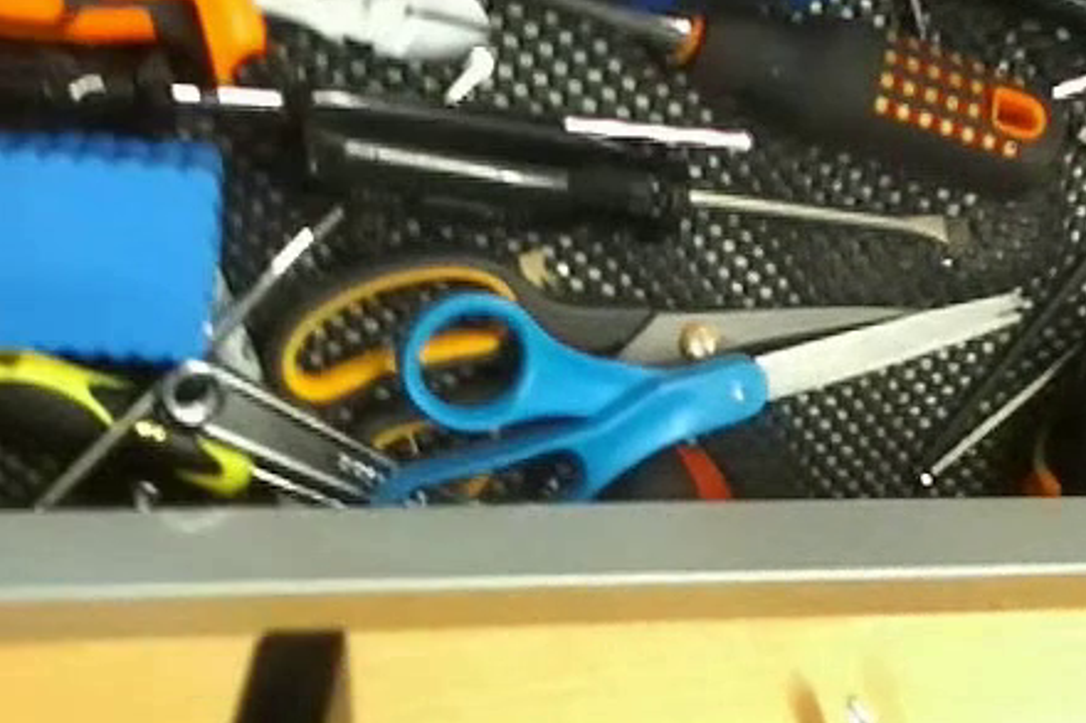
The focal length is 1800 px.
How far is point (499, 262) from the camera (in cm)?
50.5
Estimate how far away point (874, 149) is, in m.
0.50
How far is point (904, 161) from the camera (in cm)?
50.2
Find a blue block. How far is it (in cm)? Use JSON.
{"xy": [75, 250], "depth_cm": 44.1}
